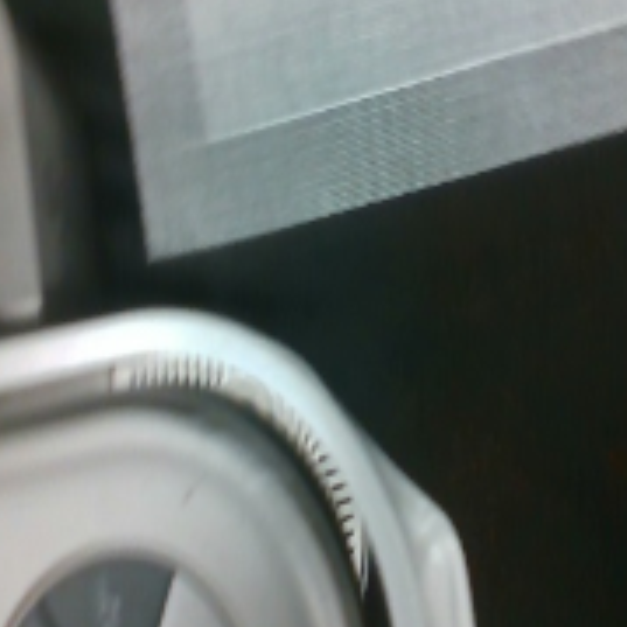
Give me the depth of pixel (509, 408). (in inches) 19.4
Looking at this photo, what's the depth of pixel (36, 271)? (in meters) 0.360
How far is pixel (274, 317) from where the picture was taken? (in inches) 19.4
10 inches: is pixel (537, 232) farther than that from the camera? Yes.
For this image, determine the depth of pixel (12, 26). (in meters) 0.379
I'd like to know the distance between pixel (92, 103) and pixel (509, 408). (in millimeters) 266
